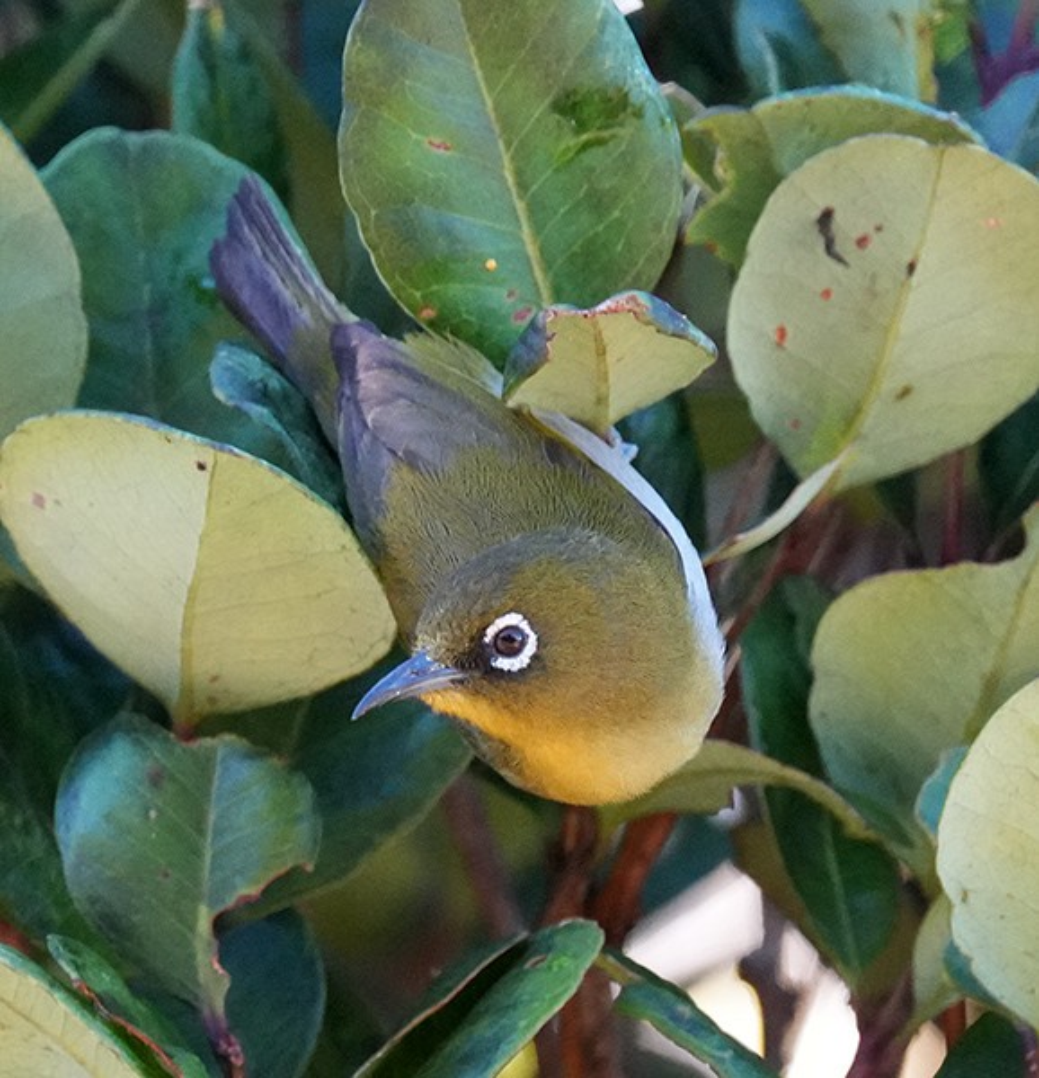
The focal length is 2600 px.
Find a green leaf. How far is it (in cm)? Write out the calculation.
Location: (795, 820)
Opposite edges: (766, 600), (860, 978)
Size in pixels = √((860 - 766)² + (978 - 600)²) = 390 px
Physical size ≈ 4.1 cm
Distance from the camera = focal length · physical size / size in pixels = 2600 · 4.1 / 390 = 27.3 cm
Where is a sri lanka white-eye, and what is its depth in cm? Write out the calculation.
Location: (493, 543)
Opposite edges: (229, 214), (671, 769)
Size in pixels = √((671 - 229)² + (769 - 214)²) = 709 px
Physical size ≈ 8.8 cm
Distance from the camera = focal length · physical size / size in pixels = 2600 · 8.8 / 709 = 32.3 cm
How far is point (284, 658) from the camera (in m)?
0.250
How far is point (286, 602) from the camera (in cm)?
24.4
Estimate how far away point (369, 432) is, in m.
0.329
